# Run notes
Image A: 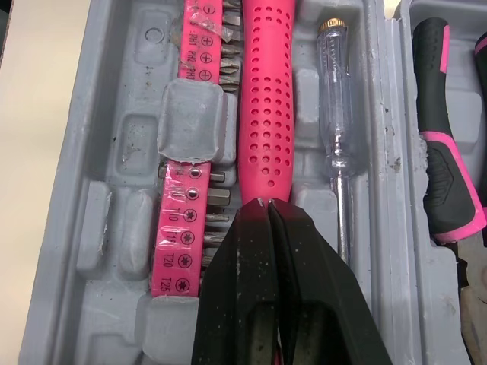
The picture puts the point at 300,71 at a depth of 12.6 centimetres.
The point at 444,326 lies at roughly 10.5 centimetres from the camera.
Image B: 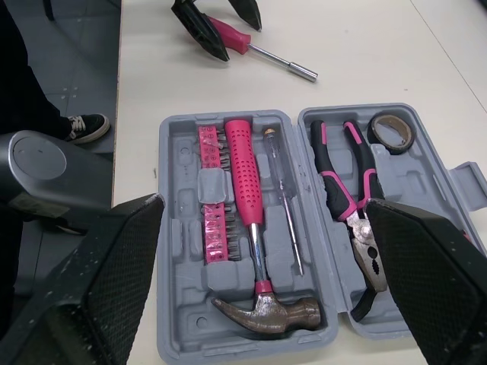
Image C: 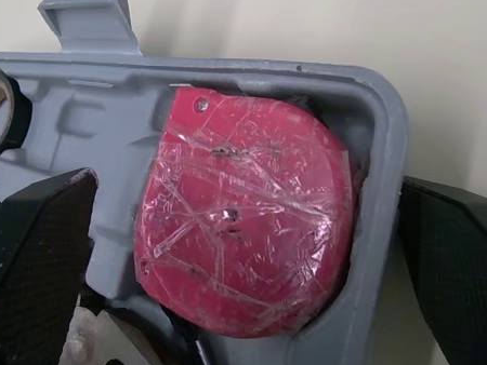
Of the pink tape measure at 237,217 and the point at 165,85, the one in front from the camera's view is the pink tape measure at 237,217.
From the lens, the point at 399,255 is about 10.3 centimetres away.
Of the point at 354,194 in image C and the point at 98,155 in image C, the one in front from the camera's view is the point at 354,194 in image C.
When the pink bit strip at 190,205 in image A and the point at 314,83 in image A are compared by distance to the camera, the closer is the pink bit strip at 190,205 in image A.
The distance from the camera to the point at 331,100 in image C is 9.4 centimetres.
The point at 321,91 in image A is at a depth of 12.5 centimetres.
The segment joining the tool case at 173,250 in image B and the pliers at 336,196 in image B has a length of 13.7 centimetres.
